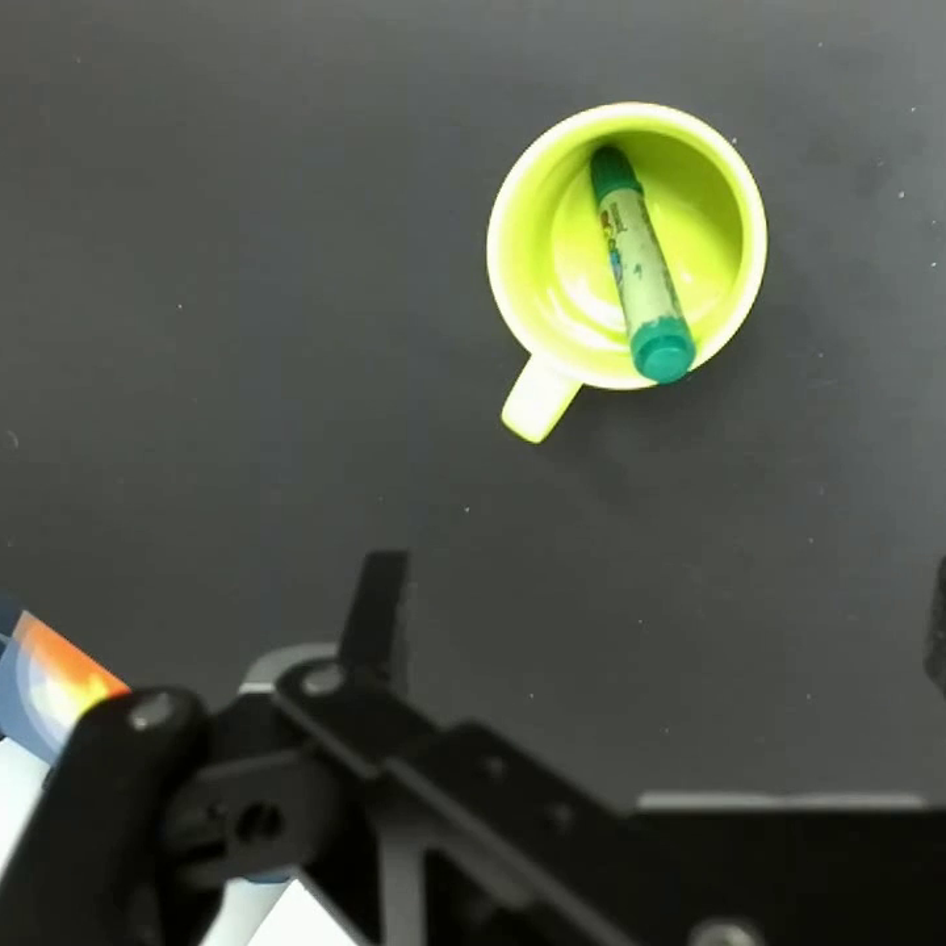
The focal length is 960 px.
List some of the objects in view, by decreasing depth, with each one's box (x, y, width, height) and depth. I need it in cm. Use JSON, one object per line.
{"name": "yellow-green mug", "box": [486, 102, 281, 341], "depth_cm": 37.6}
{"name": "green marker", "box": [590, 146, 105, 238], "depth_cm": 28.7}

